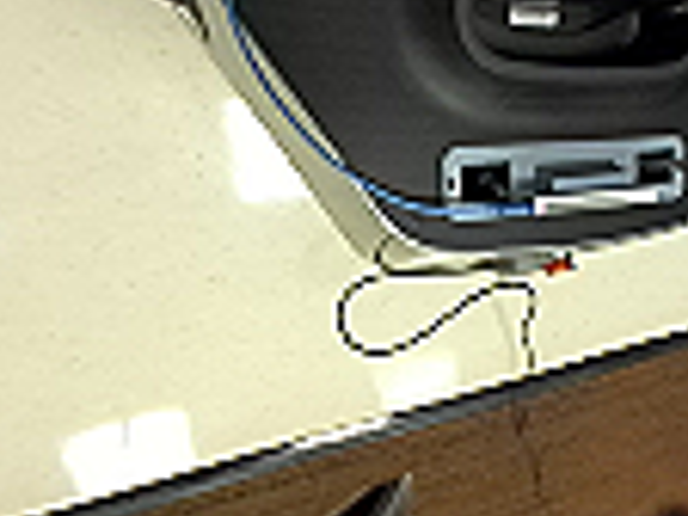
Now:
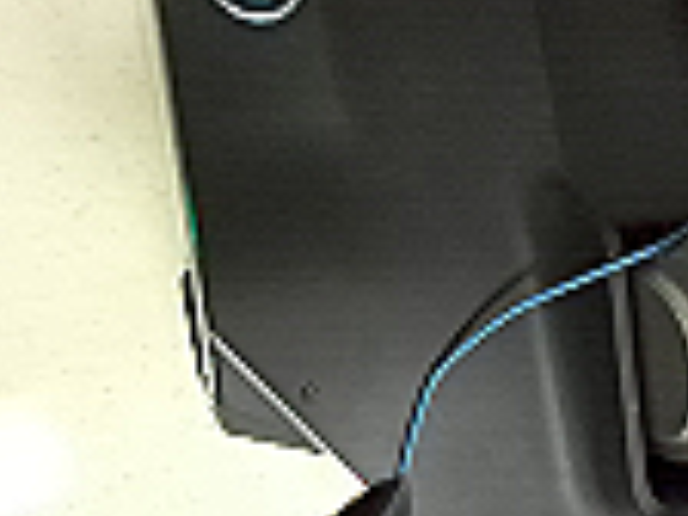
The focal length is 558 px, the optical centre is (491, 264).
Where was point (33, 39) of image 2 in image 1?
out of view
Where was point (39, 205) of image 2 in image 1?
out of view
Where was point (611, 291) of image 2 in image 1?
out of view
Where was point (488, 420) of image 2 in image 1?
out of view
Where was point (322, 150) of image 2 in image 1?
out of view
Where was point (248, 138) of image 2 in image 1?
out of view
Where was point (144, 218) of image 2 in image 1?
out of view
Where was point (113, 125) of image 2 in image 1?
out of view
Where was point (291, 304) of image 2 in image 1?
out of view
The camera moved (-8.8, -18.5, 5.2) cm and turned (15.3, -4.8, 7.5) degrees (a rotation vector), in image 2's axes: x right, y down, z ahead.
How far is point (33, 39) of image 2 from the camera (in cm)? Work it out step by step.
Same point in image 1: out of view, so can't triangulate
Depth ~ 52.7 cm
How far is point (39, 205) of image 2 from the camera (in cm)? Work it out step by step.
Same point in image 1: out of view, so can't triangulate
Depth ~ 53.1 cm
